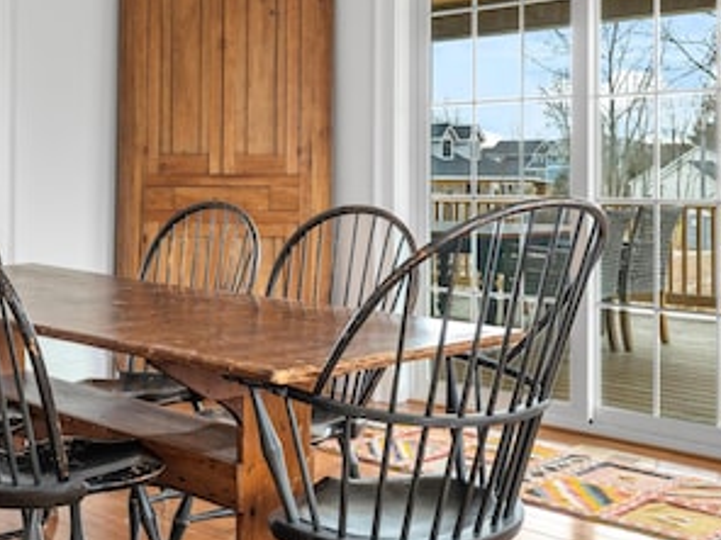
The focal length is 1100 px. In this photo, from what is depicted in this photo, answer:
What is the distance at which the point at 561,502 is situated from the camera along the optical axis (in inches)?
144

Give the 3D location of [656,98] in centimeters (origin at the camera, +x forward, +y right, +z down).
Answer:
(435, 113, -67)

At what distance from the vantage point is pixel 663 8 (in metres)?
4.32

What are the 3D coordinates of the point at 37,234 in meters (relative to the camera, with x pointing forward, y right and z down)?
(5.04, -1.52, -0.16)

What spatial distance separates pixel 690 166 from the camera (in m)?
4.29

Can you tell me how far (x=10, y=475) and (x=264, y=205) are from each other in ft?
9.80

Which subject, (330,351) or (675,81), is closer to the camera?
(330,351)

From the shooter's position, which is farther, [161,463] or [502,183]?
[502,183]

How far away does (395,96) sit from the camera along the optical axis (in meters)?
5.04

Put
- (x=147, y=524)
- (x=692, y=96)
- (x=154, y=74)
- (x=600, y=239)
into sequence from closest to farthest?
1. (x=600, y=239)
2. (x=147, y=524)
3. (x=692, y=96)
4. (x=154, y=74)

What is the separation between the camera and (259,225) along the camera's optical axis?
16.7ft

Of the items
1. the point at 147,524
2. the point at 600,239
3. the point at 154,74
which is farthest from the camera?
the point at 154,74

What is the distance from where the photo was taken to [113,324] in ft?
8.05

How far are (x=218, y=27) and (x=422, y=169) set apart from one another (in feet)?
3.81

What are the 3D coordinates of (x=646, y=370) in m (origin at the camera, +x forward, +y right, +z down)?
(4.45, 1.09, 0.38)

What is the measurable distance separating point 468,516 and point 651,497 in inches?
72.4

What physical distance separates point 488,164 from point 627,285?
2.61 feet

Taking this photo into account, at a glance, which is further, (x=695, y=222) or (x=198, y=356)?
(x=695, y=222)

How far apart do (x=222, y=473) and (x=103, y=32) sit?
346 cm

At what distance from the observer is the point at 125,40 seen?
5.14 m

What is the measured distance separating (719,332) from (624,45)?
1.16 metres

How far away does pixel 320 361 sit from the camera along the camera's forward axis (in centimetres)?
207

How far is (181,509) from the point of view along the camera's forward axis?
2.87m
